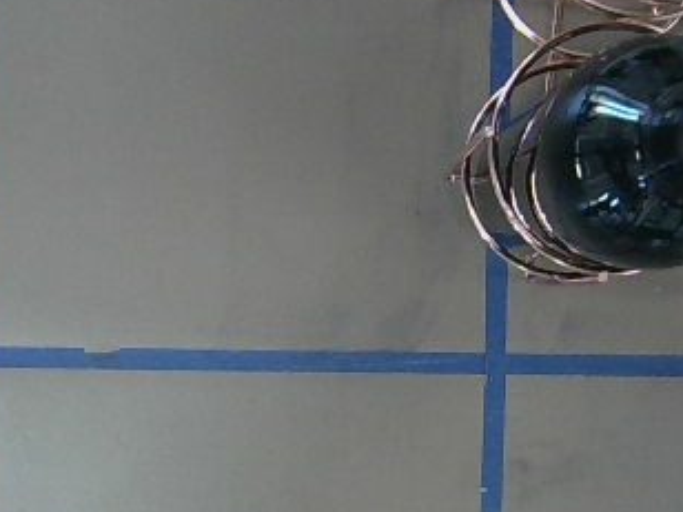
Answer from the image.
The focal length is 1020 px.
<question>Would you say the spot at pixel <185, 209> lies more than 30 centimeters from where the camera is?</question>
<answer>yes</answer>
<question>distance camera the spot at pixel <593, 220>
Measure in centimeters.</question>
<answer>31.7 centimeters</answer>
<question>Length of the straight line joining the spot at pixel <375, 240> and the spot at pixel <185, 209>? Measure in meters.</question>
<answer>0.089 meters</answer>
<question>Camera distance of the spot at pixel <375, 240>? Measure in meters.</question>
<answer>0.475 meters</answer>
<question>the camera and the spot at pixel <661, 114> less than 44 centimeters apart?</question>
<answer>yes</answer>
